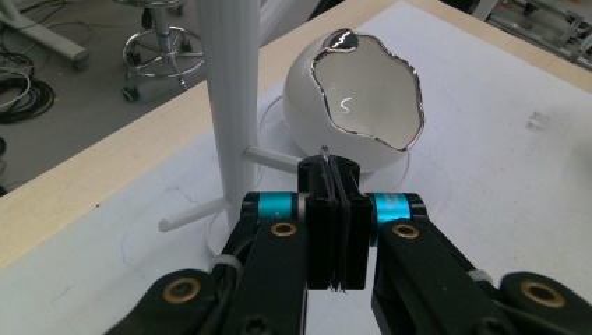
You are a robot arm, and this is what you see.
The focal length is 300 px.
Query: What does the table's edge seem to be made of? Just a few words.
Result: Light-coloured wood
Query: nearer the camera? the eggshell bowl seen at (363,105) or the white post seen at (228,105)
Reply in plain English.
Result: Between the eggshell bowl seen at (363,105) and the white post seen at (228,105), the one closer to the camera is the white post.
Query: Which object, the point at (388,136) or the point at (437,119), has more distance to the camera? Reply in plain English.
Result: Ranking the point at (388,136) and the point at (437,119) by depth, the farther comes out as the point at (437,119).
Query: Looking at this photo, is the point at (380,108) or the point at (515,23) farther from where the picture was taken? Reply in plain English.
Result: As for the point at (380,108) and the point at (515,23), the farther away is the point at (515,23).
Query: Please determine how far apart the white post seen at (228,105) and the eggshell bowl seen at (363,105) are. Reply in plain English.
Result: As the crow flies, the white post seen at (228,105) to the eggshell bowl seen at (363,105) is 22.5 cm.
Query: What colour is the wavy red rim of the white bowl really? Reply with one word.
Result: Silver
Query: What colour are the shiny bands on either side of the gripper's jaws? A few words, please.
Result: Bright turquoise blue
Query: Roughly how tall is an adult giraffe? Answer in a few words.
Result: About 4 to 6 metres
